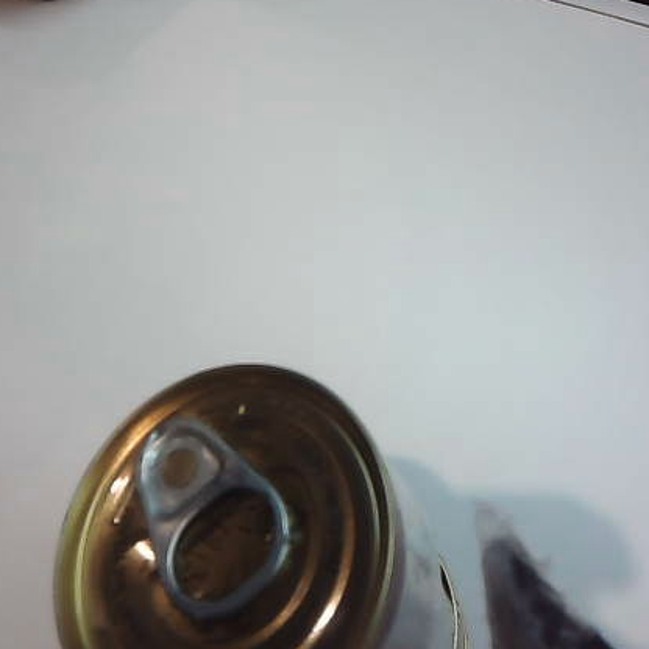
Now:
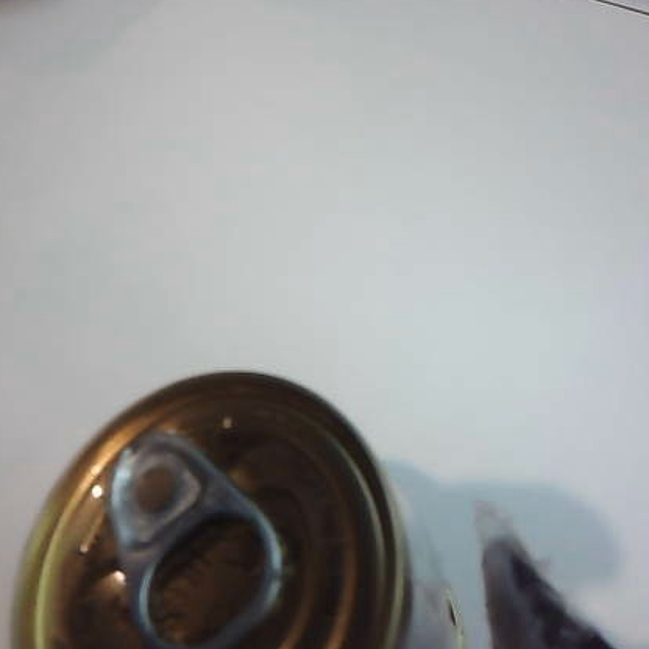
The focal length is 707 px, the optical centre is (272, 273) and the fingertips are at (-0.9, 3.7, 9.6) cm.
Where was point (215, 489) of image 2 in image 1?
[232, 467]
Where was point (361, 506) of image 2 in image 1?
[359, 481]
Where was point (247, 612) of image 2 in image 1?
[260, 572]
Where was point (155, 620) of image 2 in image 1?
[180, 580]
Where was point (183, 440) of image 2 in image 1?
[203, 425]
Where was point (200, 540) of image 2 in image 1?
[219, 511]
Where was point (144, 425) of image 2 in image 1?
[167, 412]
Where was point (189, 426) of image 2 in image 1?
[208, 412]
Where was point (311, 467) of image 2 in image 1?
[315, 448]
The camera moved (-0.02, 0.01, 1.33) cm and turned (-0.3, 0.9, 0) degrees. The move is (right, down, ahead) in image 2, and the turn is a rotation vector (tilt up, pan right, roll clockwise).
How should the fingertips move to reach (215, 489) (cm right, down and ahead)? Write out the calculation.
Match in image 1: (232, 467)
Lens distortion: small
Corrected for the turn = (232, 467) rotated by (0.3, -0.9, 0) degrees = (221, 463)
Disparity in y = 463 - 489 = -26 px
Pixels from centre = 463 - 273 = 190 px
Depth = (focal length * move down - pixels from centre * move ahead) / disparity = (707 * 0.01 - 190 * 1.33) / (-26) = (7.07 - 252.7) / (-26) = -245.63 / (-26) = 9.4 cm
Right of the camera = (x - centre x) * depth / focal length = (215 - 272) * 9.4 / 707 = -0.8 cm
Down from the camera = (y - centre y) * depth / focal length = (489 - 273) * 9.4 / 707 = 2.9 cm
From the fingertips = (right, down, depth) - fingertips = (-0.8, 2.9, 9.4) - (-0.9, 3.7, 9.6) = (0.1, -0.8, -0.2) cm
Would closing now pinch that exact spot? yes
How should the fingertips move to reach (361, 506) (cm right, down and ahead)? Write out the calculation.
Match in image 1: (359, 481)
Lens distortion: small
Corrected for the turn = (359, 481) rotated by (0.3, -0.9, 0) degrees = (348, 477)
Disparity in y = 477 - 506 = -29 px
Pixels from centre = 477 - 273 = 204 px
Depth = (focal length * move down - pixels from centre * move ahead) / disparity = (707 * 0.01 - 204 * 1.33) / (-29) = (7.07 - 271.32) / (-29) = -264.25 / (-29) = 9.1 cm
Right of the camera = (x - centre x) * depth / focal length = (361 - 272) * 9.1 / 707 = 1.1 cm
Down from the camera = (y - centre y) * depth / focal length = (506 - 273) * 9.1 / 707 = 3.0 cm
From the fingertips = (right, down, depth) - fingertips = (1.1, 3.0, 9.1) - (-0.9, 3.7, 9.6) = (2.0, -0.7, -0.5) cm
Would closing now pinch that exact spot? maybe
